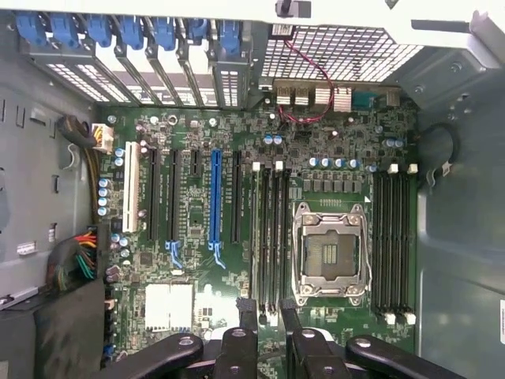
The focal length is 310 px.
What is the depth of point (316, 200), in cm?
31.5
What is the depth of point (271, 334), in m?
0.307
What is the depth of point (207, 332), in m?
0.306
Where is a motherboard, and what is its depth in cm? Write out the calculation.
Location: (226, 205)
Endpoints: (112, 233), (414, 226)
Size in pixels = sqrt((414 - 112)^2 + (233 - 226)^2) = 302 px
Physical size ≈ 30.4 cm
Distance = focal length * physical size / size in pixels = 310 * 30.4 / 302 = 31.2 cm
